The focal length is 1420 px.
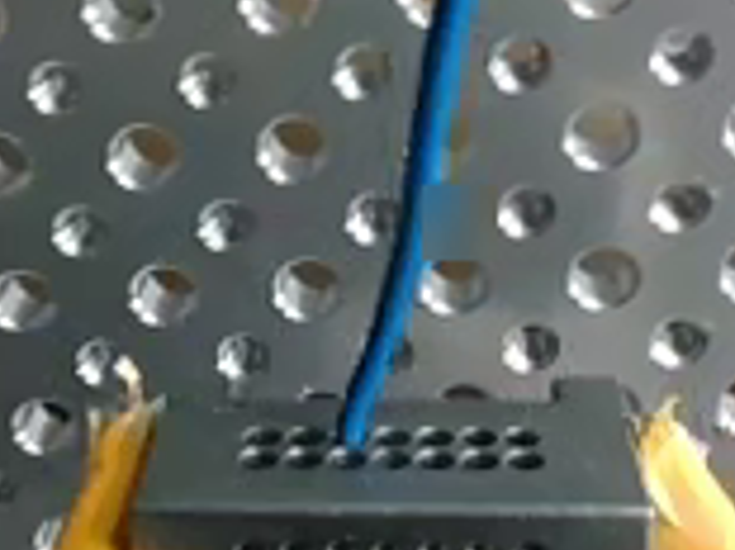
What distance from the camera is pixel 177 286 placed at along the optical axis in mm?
200

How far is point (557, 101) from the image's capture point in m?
0.182

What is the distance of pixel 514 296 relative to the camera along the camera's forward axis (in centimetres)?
19.3

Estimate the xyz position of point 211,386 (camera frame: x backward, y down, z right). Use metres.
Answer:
(-0.202, 0.016, -0.022)

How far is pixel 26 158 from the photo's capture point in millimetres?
190

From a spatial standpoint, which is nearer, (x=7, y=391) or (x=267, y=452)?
(x=267, y=452)

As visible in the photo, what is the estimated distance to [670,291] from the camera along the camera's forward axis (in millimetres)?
192

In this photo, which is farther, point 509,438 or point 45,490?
point 45,490

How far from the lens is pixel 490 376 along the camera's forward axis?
0.651 feet

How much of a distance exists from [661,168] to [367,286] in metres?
0.042

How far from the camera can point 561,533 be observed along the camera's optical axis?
4.65 inches

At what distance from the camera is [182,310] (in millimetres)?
199

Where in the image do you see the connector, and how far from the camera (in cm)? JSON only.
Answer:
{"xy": [395, 490], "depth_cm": 12.1}

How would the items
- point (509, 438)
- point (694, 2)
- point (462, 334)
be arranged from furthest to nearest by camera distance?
point (462, 334) → point (694, 2) → point (509, 438)

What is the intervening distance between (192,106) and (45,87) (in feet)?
0.063

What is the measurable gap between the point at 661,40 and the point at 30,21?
3.14 inches

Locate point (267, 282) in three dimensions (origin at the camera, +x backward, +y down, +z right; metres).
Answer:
(-0.195, 0.001, -0.014)

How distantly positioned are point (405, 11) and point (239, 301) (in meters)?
0.046
